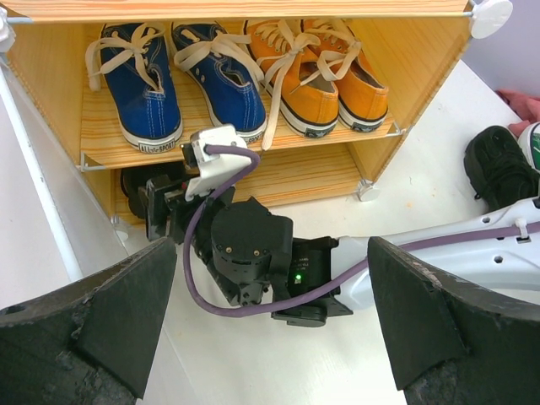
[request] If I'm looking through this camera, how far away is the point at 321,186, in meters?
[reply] I'd say 0.547 m.
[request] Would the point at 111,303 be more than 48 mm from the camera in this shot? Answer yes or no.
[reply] yes
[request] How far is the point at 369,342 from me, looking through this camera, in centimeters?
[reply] Around 44.0 cm.
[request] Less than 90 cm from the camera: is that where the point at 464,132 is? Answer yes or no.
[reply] yes
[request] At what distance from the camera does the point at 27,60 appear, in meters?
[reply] I'd estimate 0.244 m.
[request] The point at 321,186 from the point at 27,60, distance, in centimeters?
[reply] It's about 40.9 cm.
